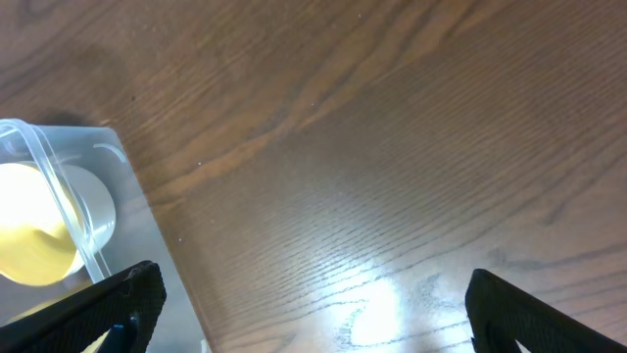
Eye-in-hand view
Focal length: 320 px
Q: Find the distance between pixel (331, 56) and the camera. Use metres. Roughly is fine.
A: 0.28
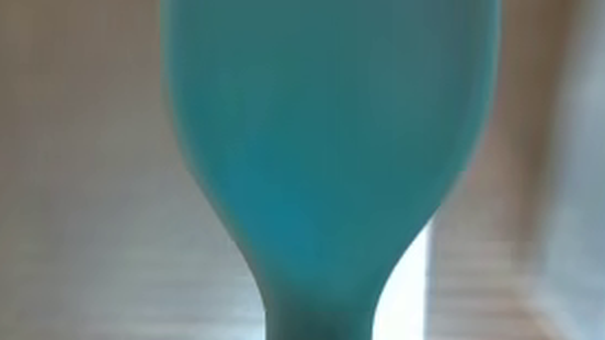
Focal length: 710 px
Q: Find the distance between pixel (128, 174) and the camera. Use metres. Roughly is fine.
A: 0.26
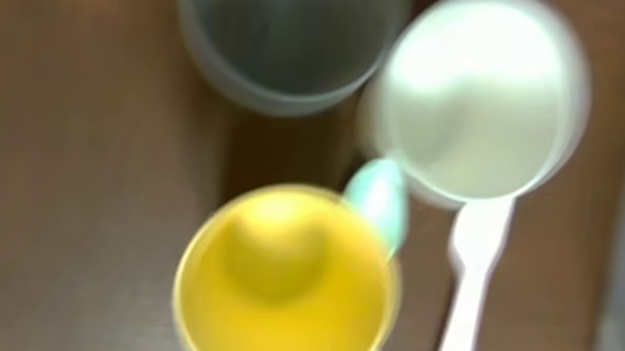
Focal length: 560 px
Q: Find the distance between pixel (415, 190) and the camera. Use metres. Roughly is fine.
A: 0.29
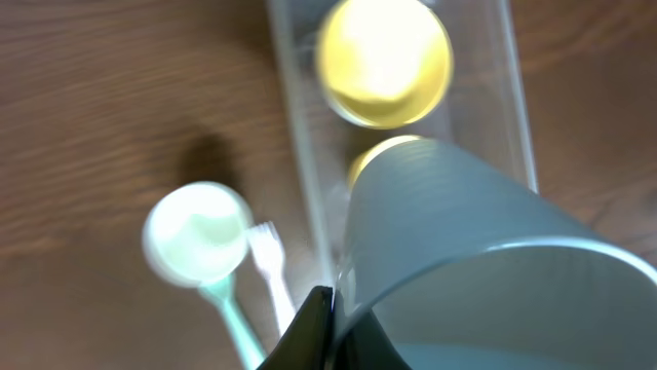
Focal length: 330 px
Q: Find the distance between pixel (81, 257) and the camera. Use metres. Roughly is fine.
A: 0.32
